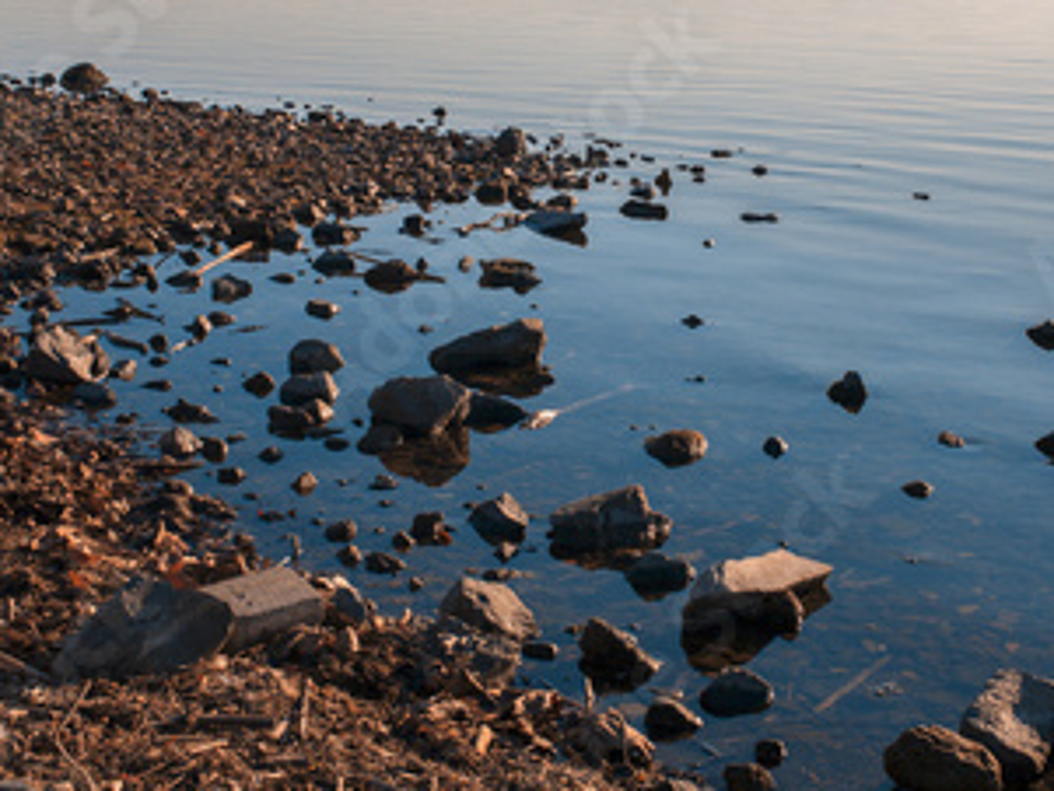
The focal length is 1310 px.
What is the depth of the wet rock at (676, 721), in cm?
772.3
